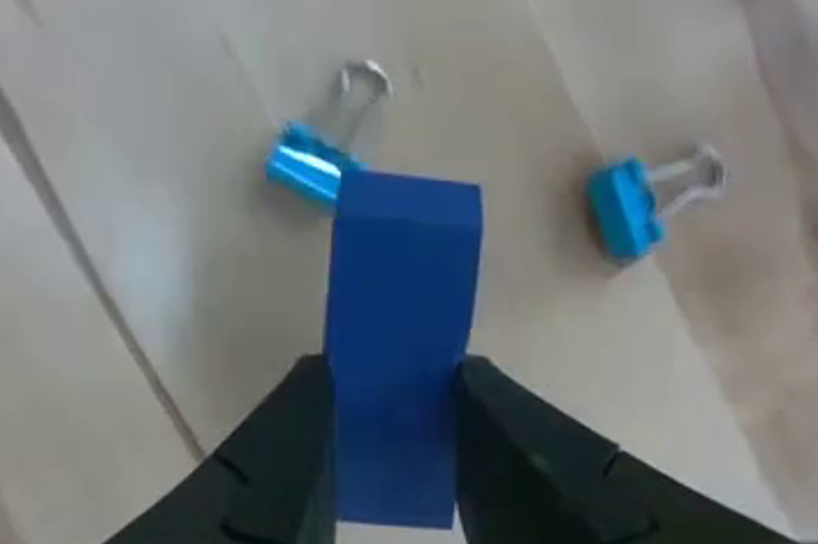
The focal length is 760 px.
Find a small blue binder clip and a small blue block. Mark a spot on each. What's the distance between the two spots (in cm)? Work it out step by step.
Small blue binder clip: at (311, 160), depth ≈ 12.1 cm
Small blue block: at (411, 218), depth ≈ 9.7 cm
Gap across the image ≈ 1.7 cm
Depth gap = 12.1 − 9.7 = 2.4 cm
Straight-line distance = √(gap across the image² + depth gap²) = √(1.7² + 2.4²) = 2.9 cm
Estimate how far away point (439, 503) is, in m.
0.106
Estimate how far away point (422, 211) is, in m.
0.098
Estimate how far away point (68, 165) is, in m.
0.125
